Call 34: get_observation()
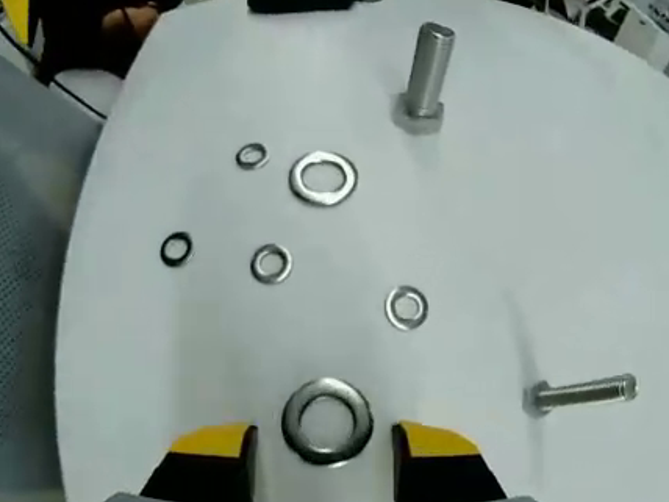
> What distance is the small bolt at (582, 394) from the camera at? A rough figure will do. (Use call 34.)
9 cm
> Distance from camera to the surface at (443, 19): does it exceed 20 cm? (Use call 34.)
Yes
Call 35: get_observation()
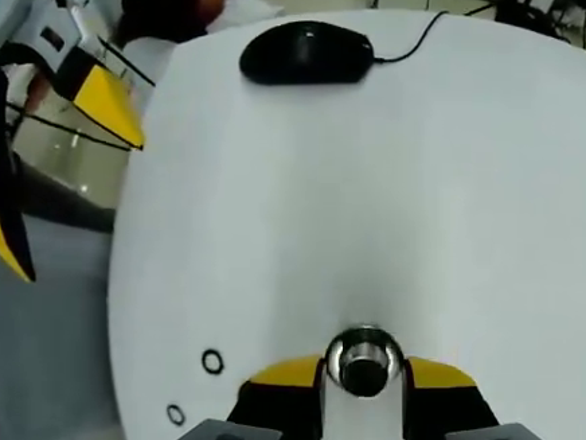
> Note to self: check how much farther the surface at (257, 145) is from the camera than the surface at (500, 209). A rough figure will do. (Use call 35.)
6 cm
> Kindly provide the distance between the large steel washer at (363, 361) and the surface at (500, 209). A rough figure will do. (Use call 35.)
13 cm
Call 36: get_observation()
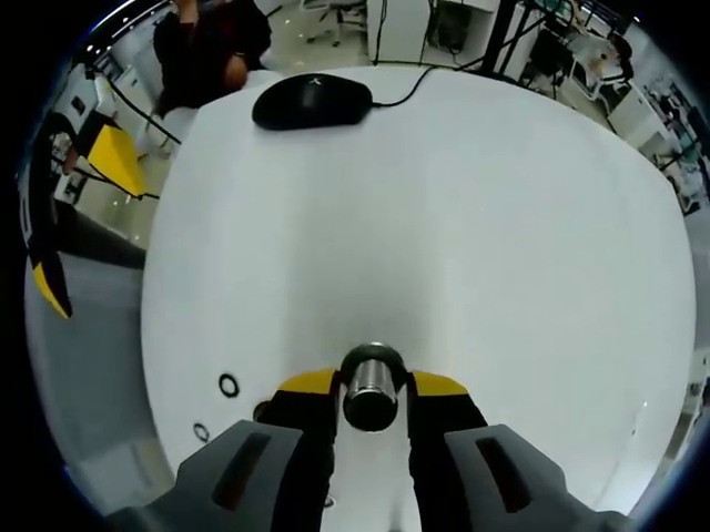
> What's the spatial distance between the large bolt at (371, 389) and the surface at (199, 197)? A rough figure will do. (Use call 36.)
21 cm
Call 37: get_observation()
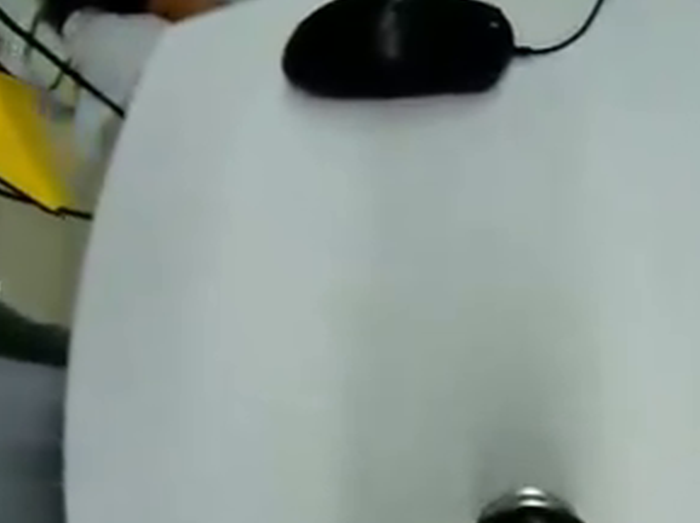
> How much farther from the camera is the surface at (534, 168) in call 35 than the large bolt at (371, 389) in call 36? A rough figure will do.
7 cm
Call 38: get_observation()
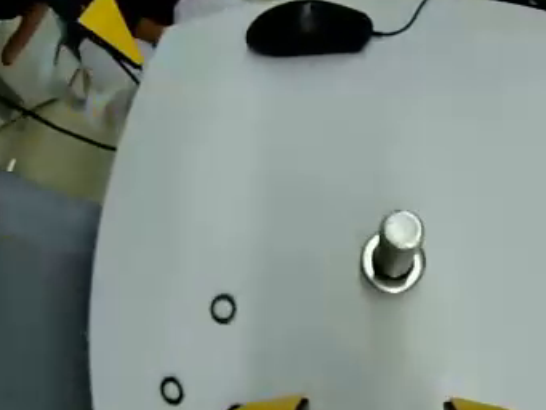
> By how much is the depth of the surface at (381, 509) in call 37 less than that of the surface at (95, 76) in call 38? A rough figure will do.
69 cm
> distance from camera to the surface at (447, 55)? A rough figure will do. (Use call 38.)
25 cm
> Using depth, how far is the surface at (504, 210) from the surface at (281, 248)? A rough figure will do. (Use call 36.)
16 cm
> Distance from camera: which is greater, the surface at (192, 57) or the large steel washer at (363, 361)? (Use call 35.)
The surface at (192, 57)
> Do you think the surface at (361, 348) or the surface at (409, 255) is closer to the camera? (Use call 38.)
The surface at (409, 255)
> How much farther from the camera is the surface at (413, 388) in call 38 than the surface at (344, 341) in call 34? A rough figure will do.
2 cm
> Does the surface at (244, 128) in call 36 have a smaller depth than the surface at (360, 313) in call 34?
No
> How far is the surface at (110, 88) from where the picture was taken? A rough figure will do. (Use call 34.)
62 cm
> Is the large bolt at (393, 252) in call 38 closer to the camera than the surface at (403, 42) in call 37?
Yes
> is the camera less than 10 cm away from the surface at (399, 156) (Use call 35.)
No
